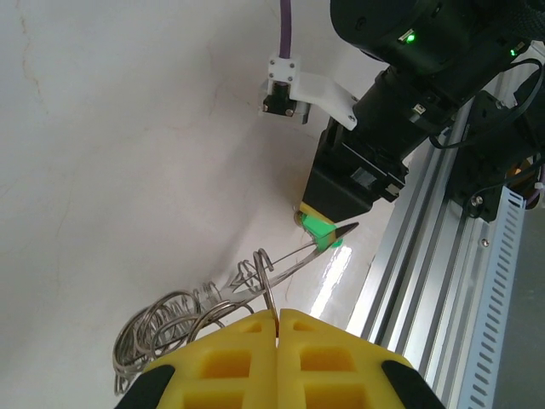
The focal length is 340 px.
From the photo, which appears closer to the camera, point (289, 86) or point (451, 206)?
point (289, 86)

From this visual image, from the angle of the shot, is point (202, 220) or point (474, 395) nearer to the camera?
point (202, 220)

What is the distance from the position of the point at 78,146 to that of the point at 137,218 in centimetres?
7.9

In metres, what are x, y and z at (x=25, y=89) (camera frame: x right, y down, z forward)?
(-0.210, -0.097, 0.281)

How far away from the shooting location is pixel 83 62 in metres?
0.305

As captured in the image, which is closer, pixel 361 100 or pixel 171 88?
pixel 361 100

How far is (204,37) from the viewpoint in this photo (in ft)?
1.176

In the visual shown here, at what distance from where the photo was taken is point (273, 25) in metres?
0.397

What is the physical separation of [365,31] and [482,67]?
7.4 centimetres

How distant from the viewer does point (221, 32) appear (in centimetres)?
36.8

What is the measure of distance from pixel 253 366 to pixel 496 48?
0.649 feet

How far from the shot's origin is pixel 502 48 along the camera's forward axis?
17.4 centimetres

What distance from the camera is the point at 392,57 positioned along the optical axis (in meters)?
0.170

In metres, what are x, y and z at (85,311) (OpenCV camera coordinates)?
(-0.138, 0.079, 0.244)

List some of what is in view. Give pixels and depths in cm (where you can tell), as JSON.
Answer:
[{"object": "green key", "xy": [319, 228], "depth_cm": 32.1}, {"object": "pale bench", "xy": [102, 128], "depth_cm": 29.1}, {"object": "keyring", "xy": [170, 322]}]

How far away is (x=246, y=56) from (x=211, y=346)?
13.95 inches

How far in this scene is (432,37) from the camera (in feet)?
0.522

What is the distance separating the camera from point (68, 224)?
0.259 m
